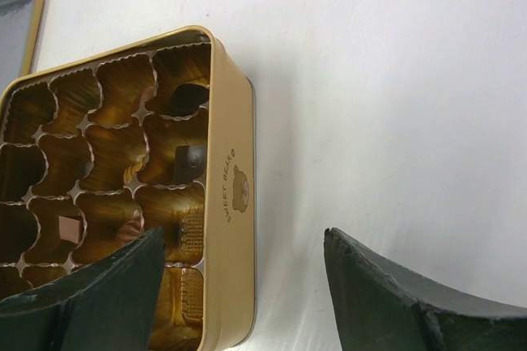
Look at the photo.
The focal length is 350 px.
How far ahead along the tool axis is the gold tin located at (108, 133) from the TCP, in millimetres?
Roughly 98 millimetres.
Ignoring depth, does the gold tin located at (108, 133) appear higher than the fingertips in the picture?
Yes.
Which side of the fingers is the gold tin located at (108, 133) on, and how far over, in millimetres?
Left 90 millimetres.
